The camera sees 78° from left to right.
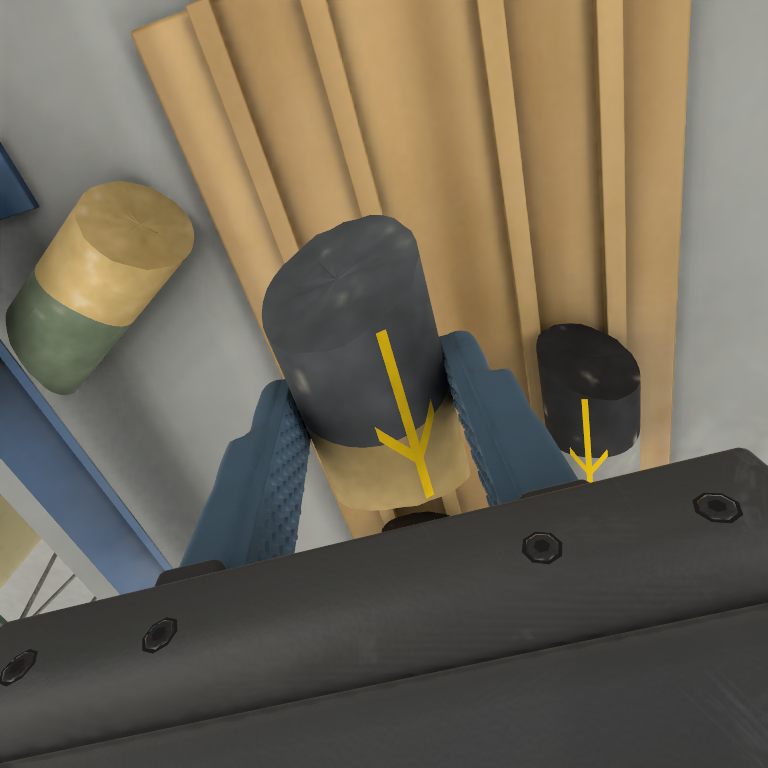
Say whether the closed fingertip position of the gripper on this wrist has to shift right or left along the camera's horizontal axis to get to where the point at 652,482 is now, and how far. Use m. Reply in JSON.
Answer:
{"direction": "right", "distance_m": 0.038}

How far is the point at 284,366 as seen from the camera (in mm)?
127

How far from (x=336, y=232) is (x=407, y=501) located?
8.5 centimetres

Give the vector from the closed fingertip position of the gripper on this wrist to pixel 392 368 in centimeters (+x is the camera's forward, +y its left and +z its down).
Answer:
(-3.3, -0.6, -0.3)

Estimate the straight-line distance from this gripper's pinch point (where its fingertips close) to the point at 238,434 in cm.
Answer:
18.4

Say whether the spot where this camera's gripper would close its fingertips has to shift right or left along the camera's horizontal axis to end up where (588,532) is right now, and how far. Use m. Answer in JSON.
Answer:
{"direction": "right", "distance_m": 0.029}

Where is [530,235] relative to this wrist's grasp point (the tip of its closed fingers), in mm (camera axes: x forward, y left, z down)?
(77, -75, -72)

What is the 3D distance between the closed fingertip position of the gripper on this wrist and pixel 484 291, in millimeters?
118

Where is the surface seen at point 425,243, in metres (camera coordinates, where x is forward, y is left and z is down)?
(0.233, -0.021, -0.070)

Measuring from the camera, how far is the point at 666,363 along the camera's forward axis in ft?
0.867

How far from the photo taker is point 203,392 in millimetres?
292

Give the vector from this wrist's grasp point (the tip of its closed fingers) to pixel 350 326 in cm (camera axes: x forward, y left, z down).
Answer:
(-3.5, 0.5, -1.4)

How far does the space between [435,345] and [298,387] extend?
4.0 cm

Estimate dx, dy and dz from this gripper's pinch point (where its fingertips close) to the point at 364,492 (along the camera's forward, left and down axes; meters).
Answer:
(-0.012, 0.002, 0.033)

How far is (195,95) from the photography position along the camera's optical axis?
0.665ft

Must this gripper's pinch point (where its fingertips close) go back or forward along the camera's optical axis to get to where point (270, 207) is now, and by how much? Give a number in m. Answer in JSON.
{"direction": "forward", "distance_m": 0.068}

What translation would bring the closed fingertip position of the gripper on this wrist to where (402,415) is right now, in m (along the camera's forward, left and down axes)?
(-0.026, -0.009, 0.009)

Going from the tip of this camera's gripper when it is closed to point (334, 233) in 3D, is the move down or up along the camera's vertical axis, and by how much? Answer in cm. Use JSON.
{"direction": "up", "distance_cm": 4.6}

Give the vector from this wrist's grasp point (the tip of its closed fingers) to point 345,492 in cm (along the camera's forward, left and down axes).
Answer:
(-0.7, 0.8, 3.4)
